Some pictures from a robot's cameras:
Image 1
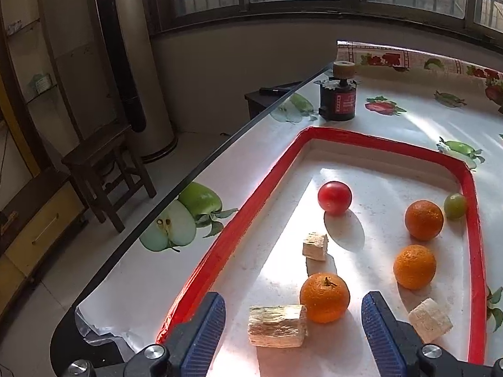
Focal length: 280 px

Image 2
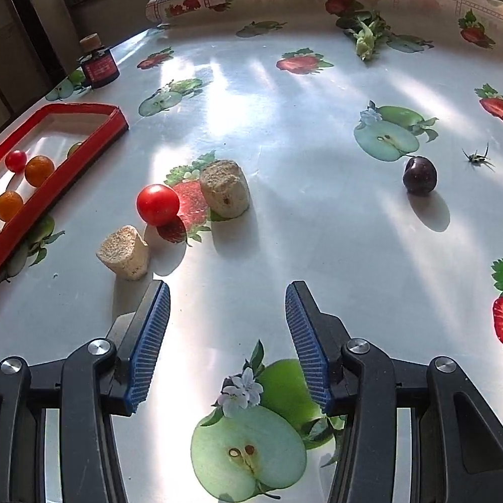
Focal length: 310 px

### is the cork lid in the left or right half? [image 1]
right

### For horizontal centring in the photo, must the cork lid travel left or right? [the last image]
right

